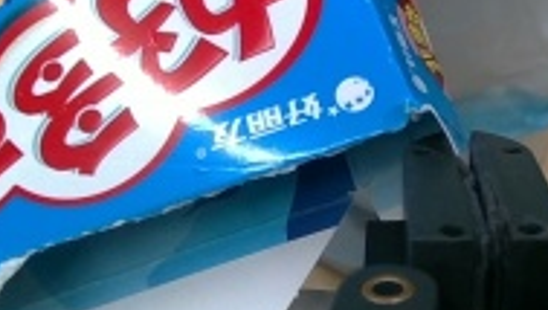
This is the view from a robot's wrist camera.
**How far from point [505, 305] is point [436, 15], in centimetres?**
Estimated: 16.6 cm.

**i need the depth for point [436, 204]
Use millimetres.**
Estimated at 84 mm.

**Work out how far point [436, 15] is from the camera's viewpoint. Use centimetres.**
22.2 cm, roughly.

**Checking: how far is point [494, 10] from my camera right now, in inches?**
8.7 in or so.

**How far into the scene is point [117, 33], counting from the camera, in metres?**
Looks like 0.140 m.

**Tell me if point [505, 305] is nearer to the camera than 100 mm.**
Yep.

